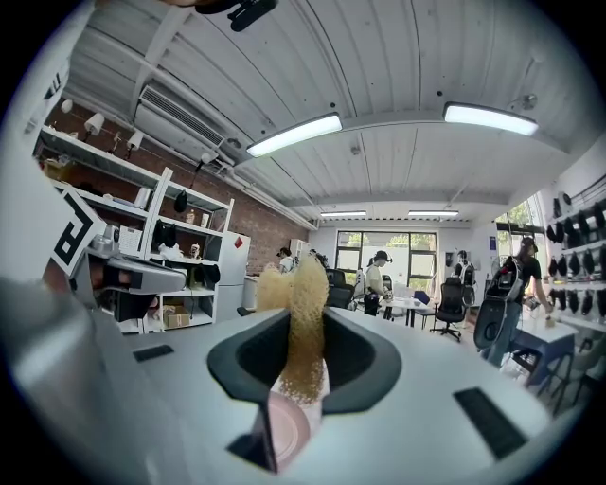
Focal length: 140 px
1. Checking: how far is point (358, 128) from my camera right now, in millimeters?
approx. 1222 mm
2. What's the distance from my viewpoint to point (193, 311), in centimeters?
approx. 165.1 cm
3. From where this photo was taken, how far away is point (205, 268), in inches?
approx. 62.4 in
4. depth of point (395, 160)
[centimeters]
approx. 184.4 cm
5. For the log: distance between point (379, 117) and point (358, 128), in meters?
approx. 0.265 m
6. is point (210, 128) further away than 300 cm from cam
no
